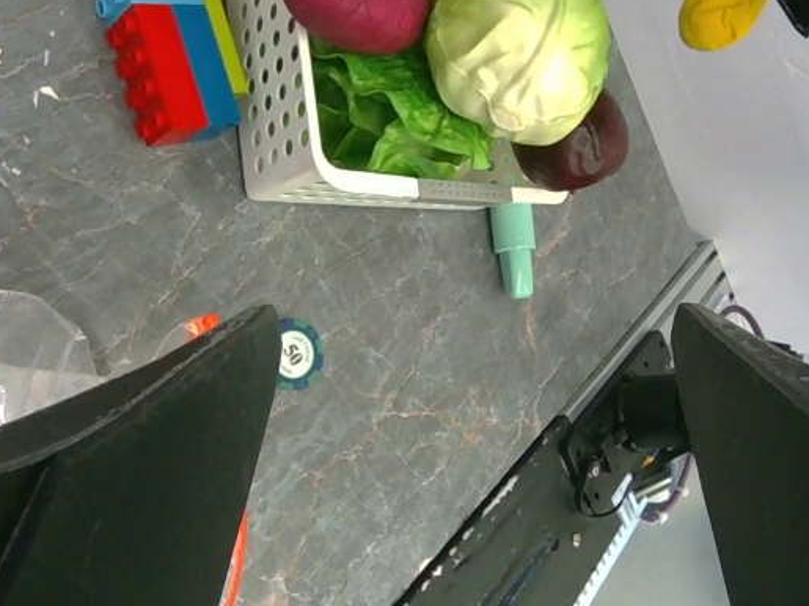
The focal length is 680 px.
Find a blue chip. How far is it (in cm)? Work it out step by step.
Position in the image: (303, 354)
Edges: (300, 390), (303, 321)
Span in pixels = sqrt((303 - 300)^2 + (390 - 321)^2) = 69 px
Real span ≈ 3.8 cm
Distance from the camera = focal length * real span / span in pixels = 680 * 3.8 / 69 = 37.4 cm
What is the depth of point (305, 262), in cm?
40.1
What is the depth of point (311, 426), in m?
0.382
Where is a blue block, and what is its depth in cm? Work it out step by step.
Position in the image: (192, 16)
Edges: (196, 6), (218, 132)
Span in pixels = sqrt((218 - 196)^2 + (132 - 6)^2) = 128 px
Real span ≈ 6.6 cm
Distance from the camera = focal length * real span / span in pixels = 680 * 6.6 / 128 = 35.1 cm
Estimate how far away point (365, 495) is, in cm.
39.9
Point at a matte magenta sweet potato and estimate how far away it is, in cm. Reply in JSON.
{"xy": [358, 2], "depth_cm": 30.5}
